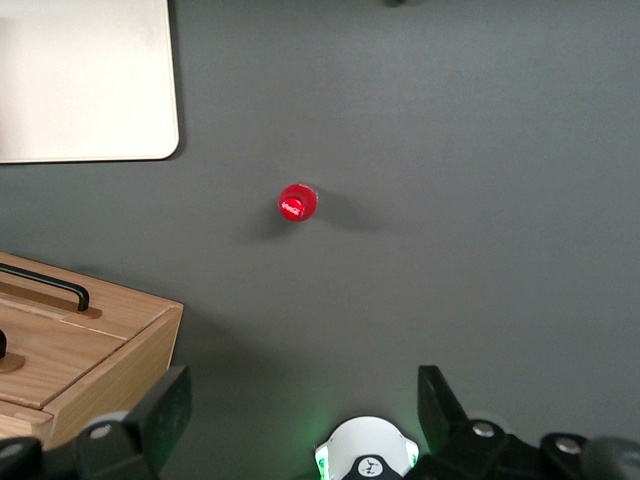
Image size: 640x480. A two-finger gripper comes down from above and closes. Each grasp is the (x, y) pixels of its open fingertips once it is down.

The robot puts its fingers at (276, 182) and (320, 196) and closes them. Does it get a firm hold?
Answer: No

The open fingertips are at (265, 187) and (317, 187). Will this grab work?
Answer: No

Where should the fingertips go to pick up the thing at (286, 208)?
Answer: [[267, 190], [321, 212]]

